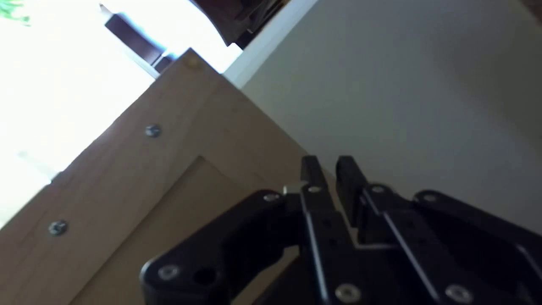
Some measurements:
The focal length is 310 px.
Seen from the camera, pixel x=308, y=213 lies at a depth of 10.5 cm.
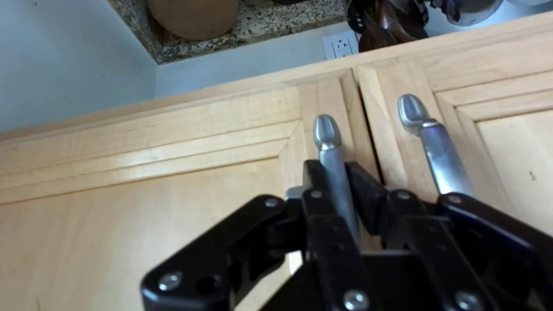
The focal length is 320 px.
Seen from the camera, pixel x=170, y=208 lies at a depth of 20.4 cm.
